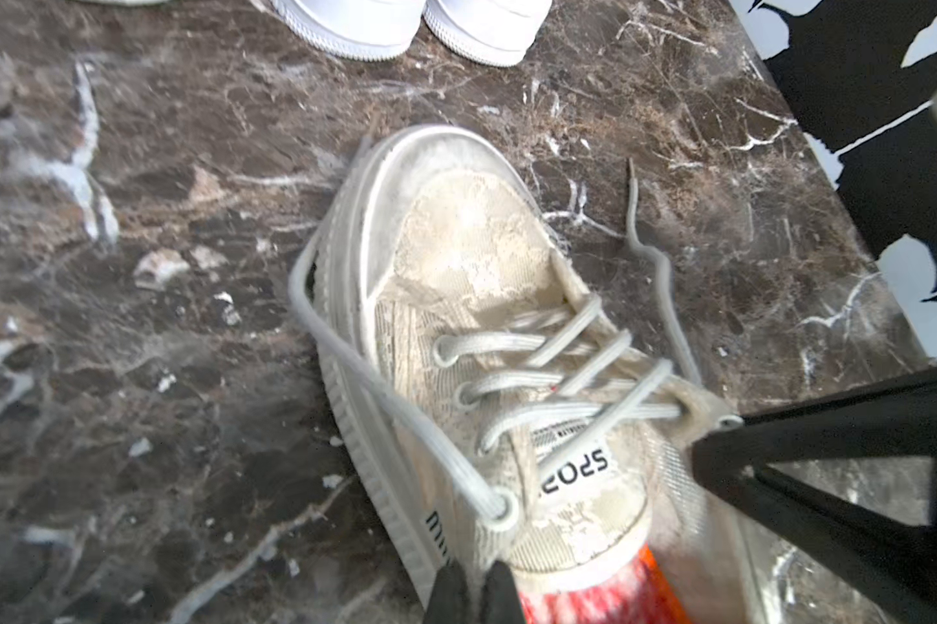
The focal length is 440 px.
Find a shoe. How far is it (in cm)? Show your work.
Position in the image: (350, 5)
Opposite edges: (277, 10), (421, 10)
Apparent size = 421 − 277 = 144 px
Actual size ≈ 6.9 cm
Distance = focal length × actual size ÷ apparent size = 440 × 6.9 ÷ 144 = 21.1 cm
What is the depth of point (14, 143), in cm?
14.7
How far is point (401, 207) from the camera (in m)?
0.146
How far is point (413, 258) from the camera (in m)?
0.147
